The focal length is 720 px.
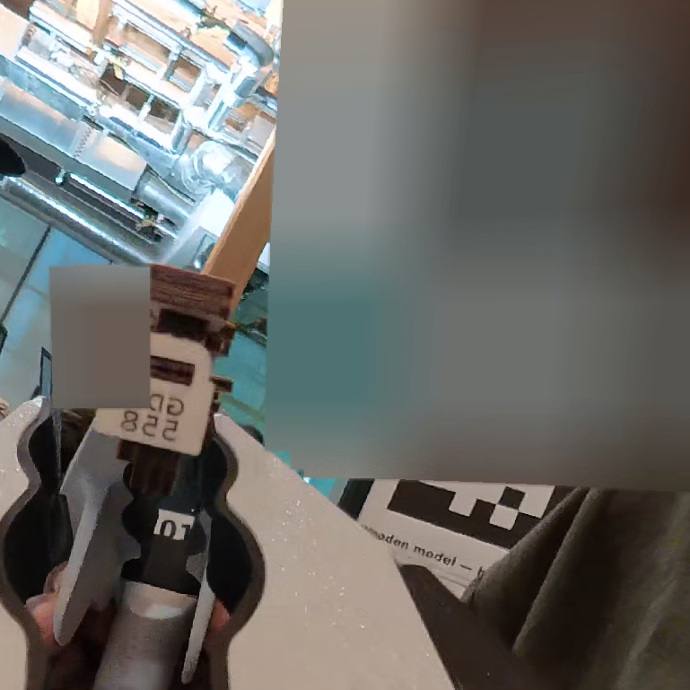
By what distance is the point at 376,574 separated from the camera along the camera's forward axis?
92 mm

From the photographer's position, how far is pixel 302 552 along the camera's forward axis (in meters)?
0.094

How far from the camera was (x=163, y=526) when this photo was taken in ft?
0.934

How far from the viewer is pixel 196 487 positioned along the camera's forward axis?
0.294 meters

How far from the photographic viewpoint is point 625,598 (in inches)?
11.30
